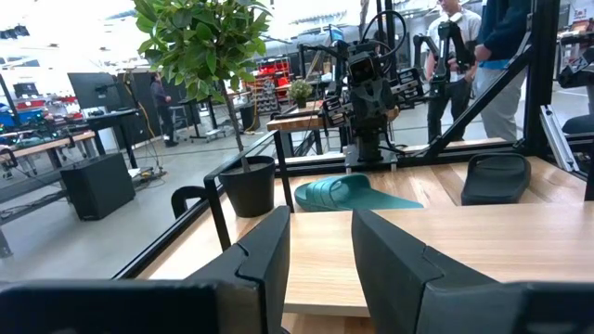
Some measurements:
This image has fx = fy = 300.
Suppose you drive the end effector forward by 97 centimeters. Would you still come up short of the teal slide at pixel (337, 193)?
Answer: no
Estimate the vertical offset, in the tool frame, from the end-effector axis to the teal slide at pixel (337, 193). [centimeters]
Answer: The TCP, moving up or down in the end effector's frame to center on the teal slide at pixel (337, 193), needs to go 17 centimeters down.
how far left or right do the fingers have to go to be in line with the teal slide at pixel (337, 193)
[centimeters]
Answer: With respect to the gripper tips, the lateral displacement of the teal slide at pixel (337, 193) is 6 centimeters to the right.
